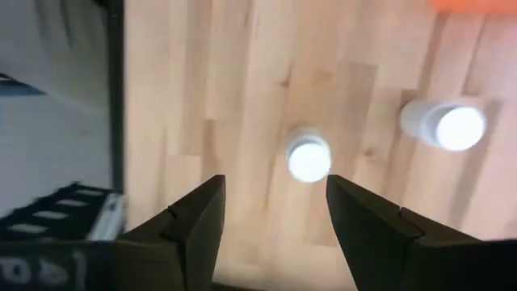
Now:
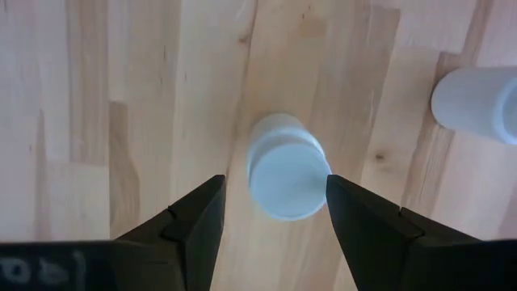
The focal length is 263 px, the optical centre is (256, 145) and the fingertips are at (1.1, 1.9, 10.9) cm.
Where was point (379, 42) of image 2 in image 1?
[365, 85]
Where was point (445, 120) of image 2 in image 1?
[408, 131]
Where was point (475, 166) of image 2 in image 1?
[431, 161]
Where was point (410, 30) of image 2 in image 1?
[384, 77]
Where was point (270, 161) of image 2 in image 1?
[298, 153]
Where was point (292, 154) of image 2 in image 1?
[311, 150]
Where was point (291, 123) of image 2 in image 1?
[311, 132]
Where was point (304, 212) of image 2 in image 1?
[318, 175]
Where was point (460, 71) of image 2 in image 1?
[416, 101]
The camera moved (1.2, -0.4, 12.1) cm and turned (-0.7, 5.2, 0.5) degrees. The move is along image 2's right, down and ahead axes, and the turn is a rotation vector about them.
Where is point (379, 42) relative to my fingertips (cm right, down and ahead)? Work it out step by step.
Match in image 1: (365, 85)
Lens distortion: small
With the camera's turn undone = (365, 85) rotated by (0.7, -5.2, -0.5) degrees = (338, 83)
Shift in x = 338 - 379 = -41 px
Pixels from centre = 338 - 256 = 82 px
Depth = (focal length · move right - pixels from centre · move ahead) / shift = (263 · 1.2 - 82 · 12.1) / (-41) = (315.6 - 992.2) / (-41) = -676.6 / (-41) = 16.5 cm
Right of the camera ≈ 7.8 cm
Down from the camera ≈ -6.6 cm
From the fingertips = (right, down, depth) - fingertips = (7.8, -6.6, 16.5) - (1.1, 1.9, 10.9) = (6.7, -8.5, 5.6) cm
Between the fingers? no
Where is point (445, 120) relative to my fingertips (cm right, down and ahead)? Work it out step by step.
Match in image 1: (408, 131)
Lens distortion: small
With the camera's turn undone = (408, 131) rotated by (0.7, -5.2, -0.5) degrees = (378, 127)
Shift in x = 378 - 445 = -67 px
Pixels from centre = 378 - 256 = 122 px
Depth = (focal length · move right - pixels from centre · move ahead) / shift = (263 · 1.2 - 122 · 12.1) / (-67) = (315.6 - 1476.2) / (-67) = -1160.6 / (-67) = 17.3 cm
Right of the camera ≈ 12.6 cm
Down from the camera ≈ -1.7 cm
From the fingertips = (right, down, depth) - fingertips = (12.6, -1.7, 17.3) - (1.1, 1.9, 10.9) = (11.5, -3.6, 6.4) cm
Between the fingers? no
